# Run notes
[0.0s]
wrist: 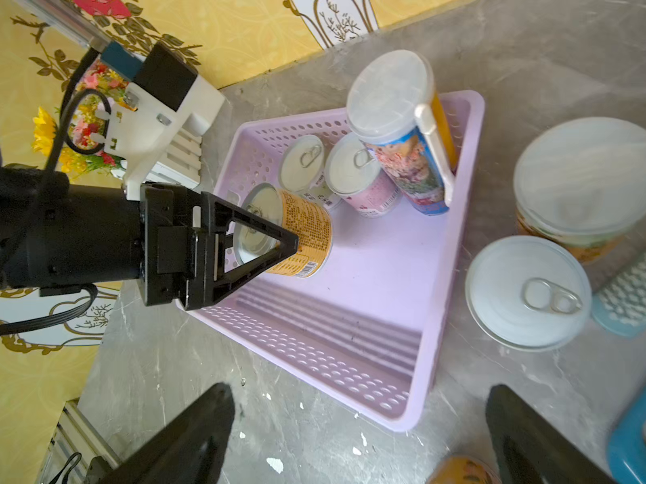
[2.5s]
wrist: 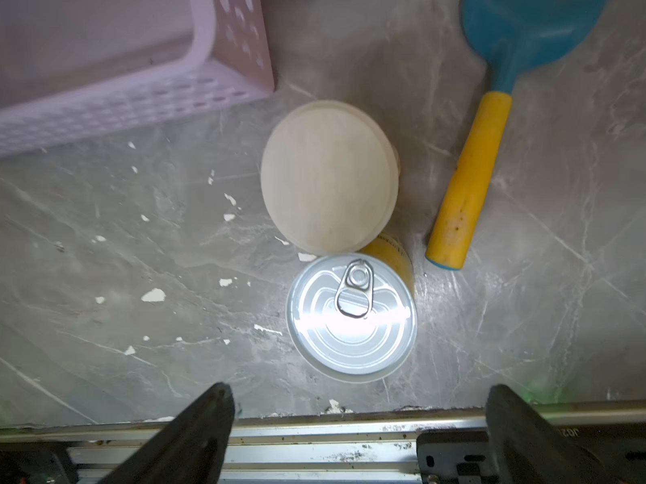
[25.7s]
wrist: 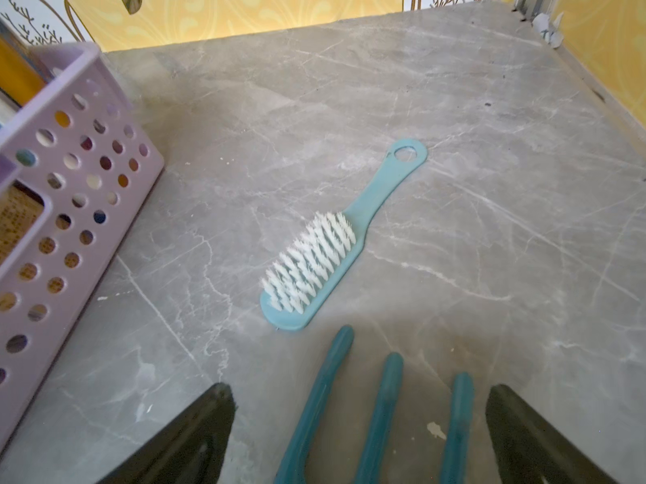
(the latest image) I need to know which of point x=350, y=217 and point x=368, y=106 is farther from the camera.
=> Point x=368, y=106
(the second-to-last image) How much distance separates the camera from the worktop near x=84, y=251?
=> 28.7cm
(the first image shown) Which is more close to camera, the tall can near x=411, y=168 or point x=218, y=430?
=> Point x=218, y=430
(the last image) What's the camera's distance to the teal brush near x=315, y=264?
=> 16.0cm
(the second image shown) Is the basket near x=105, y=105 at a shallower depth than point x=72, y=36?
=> Yes
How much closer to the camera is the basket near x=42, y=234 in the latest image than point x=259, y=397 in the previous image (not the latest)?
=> 11.2cm
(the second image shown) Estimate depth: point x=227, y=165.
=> 22.5cm
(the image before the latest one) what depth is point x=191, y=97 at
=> 17.3cm
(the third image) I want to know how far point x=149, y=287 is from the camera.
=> 18.7cm
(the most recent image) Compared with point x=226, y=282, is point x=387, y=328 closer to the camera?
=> Yes
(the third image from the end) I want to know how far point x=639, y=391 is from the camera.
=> 16.9cm
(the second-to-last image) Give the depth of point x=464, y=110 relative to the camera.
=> 16.7cm
